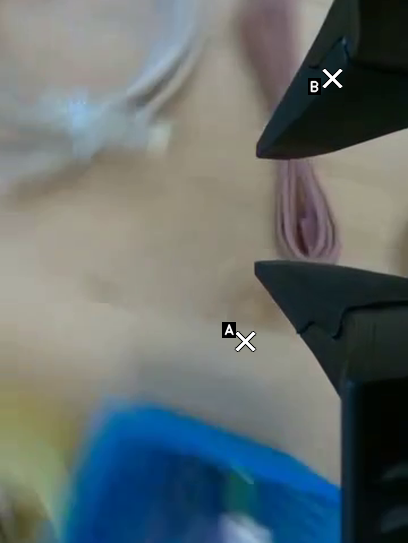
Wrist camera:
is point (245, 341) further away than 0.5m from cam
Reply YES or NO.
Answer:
NO
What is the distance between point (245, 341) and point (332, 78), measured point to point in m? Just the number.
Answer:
0.154
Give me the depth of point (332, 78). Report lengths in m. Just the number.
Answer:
0.061
